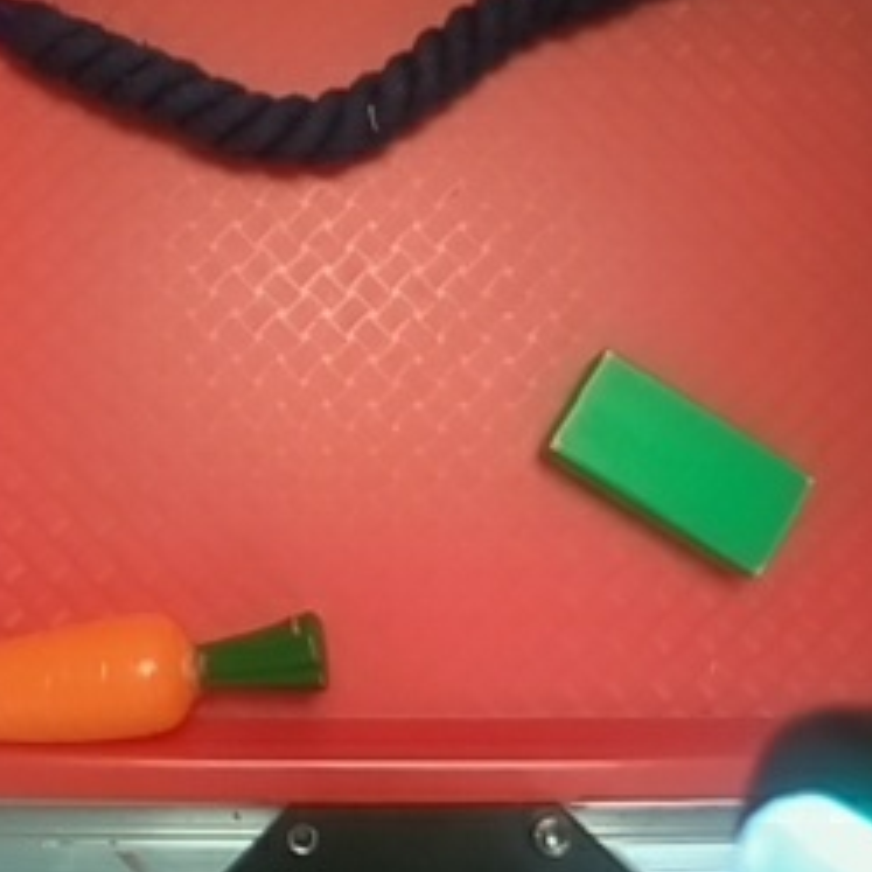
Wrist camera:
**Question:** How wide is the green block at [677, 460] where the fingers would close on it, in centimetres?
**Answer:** ~3.1 centimetres.

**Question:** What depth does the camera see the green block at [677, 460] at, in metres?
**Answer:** ~0.281 metres.

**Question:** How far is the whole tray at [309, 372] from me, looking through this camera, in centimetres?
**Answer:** ~29.3 centimetres.

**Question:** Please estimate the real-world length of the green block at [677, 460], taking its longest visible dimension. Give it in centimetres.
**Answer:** ~6.2 centimetres.

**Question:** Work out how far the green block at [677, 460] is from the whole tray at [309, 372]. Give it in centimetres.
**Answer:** ~9.3 centimetres.

